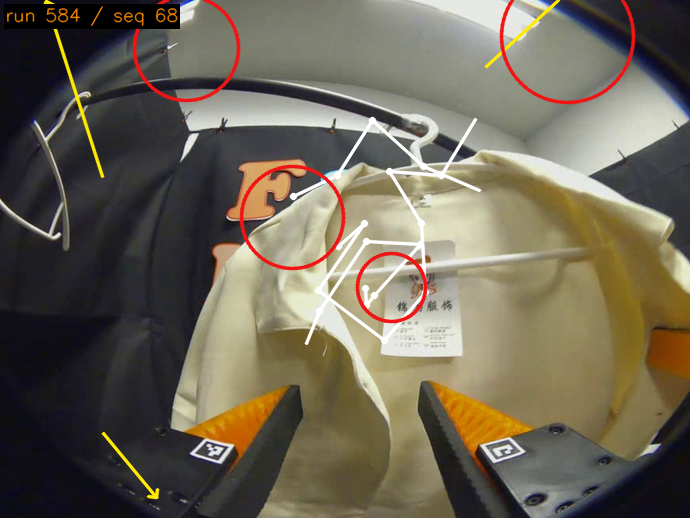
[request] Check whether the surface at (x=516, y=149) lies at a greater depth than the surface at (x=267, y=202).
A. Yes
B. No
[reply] A
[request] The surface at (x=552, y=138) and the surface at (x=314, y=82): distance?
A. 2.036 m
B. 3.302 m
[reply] A
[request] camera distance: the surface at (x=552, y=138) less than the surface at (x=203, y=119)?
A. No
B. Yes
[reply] A
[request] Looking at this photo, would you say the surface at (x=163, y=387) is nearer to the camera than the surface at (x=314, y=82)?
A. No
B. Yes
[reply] B
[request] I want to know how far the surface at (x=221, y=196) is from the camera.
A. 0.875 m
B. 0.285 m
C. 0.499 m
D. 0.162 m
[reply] A
